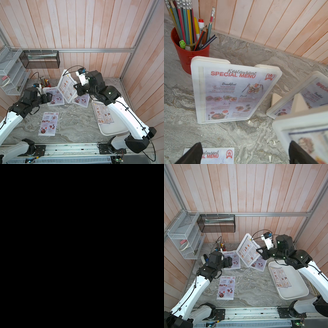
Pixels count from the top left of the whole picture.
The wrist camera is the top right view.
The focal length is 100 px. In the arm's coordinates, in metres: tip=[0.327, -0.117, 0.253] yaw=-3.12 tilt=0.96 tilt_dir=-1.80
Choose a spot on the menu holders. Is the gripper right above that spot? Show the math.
Menu holders: at (233, 94)
Spot straight below the gripper: (218, 142)
Offset right in the image ≈ 0.006 m
Offset up in the image ≈ 0.091 m
Image right, in the arm's axes = (cos(yaw), sin(yaw)) = (cos(-3.12), sin(-3.12)) = (-1.000, -0.022)
Image up, in the arm's axes = (-sin(yaw), cos(yaw)) = (0.022, -1.000)
Move = offset right · image right + offset up · image up = 0.006 · (-1.000, -0.022) + 0.091 · (0.022, -1.000) = (-0.004, -0.091) m
Goal = tip + move = (0.327, -0.117) + (-0.004, -0.091) = (0.323, -0.208) m
Length of the move = √((-0.004)² + (-0.091)²) = 0.091 m
Lined up (within 0.02 m)? 0.091 ≥ 0.02, so no
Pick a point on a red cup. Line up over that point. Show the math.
Red cup: at (186, 58)
Spot straight below the gripper: (218, 142)
Offset right in the image ≈ -0.117 m
Offset up in the image ≈ 0.193 m
Image right, in the arm's axes = (cos(yaw), sin(yaw)) = (cos(-3.12), sin(-3.12)) = (-1.000, -0.022)
Image up, in the arm's axes = (-sin(yaw), cos(yaw)) = (0.022, -1.000)
Move = offset right · image right + offset up · image up = -0.117 · (-1.000, -0.022) + 0.193 · (0.022, -1.000) = (0.121, -0.190) m
Goal = tip + move = (0.327, -0.117) + (0.121, -0.190) = (0.448, -0.307) m
Length of the move = √(0.121² + (-0.190)²) = 0.225 m
Lined up already (within 0.02 m)? 0.225 ≥ 0.02, so no
